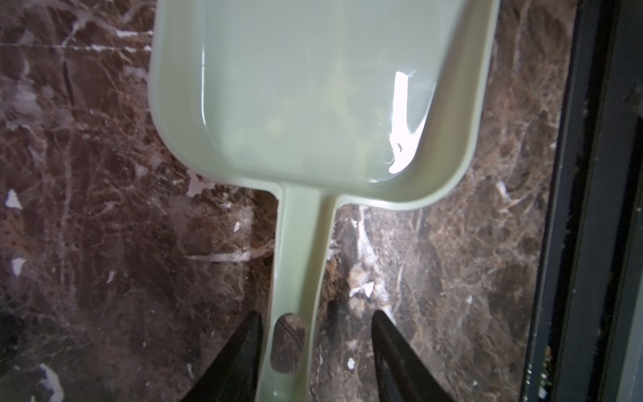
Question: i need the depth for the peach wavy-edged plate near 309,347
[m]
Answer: No peach wavy-edged plate in this image.

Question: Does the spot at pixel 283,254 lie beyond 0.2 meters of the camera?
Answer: No.

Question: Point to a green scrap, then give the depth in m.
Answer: Not in this picture.

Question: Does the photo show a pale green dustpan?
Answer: Yes.

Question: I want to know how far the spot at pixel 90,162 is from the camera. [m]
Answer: 0.100

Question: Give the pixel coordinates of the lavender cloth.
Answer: Not found.

